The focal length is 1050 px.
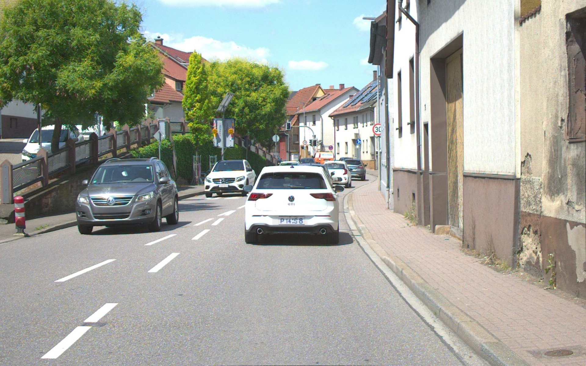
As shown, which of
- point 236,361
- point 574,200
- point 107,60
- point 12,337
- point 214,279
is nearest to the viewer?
point 236,361

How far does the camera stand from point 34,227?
22711 millimetres

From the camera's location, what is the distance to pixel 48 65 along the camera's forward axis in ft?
102

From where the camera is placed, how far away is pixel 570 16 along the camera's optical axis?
10.1 m

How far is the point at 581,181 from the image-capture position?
9.82 metres

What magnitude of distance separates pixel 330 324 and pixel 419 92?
1583 cm

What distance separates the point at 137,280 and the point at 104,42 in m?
18.9

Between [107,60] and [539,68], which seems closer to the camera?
[539,68]

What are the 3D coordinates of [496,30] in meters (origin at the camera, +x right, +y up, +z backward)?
(2.79, 2.01, -14.18)

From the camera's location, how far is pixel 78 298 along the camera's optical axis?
11.5 meters

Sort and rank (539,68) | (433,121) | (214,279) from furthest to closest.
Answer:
1. (433,121)
2. (214,279)
3. (539,68)

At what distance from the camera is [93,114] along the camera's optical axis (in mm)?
32069

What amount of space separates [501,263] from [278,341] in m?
5.04

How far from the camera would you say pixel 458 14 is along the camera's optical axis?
17844 millimetres

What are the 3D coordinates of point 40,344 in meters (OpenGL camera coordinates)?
(-2.07, -1.35, -8.63)

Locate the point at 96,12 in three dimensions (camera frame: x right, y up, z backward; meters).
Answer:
(-6.06, 5.18, -32.64)

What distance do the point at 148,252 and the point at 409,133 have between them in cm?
1221

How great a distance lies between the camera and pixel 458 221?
2015 centimetres

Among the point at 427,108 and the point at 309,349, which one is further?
the point at 427,108

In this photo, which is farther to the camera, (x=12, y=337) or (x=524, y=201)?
(x=524, y=201)

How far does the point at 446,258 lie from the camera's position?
49.2 feet

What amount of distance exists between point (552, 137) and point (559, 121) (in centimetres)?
35

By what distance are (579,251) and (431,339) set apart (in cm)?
197
